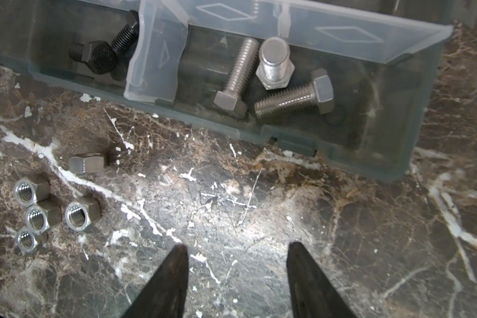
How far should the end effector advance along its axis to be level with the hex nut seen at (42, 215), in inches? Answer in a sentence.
Along where the gripper points, the separation between its tips and the hex nut seen at (42, 215) is 3.3 inches.

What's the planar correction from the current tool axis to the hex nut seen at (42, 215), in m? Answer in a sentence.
Aligning the claw with the hex nut seen at (42, 215) in gripper coordinates takes 0.173 meters to the left and 0.064 meters down.

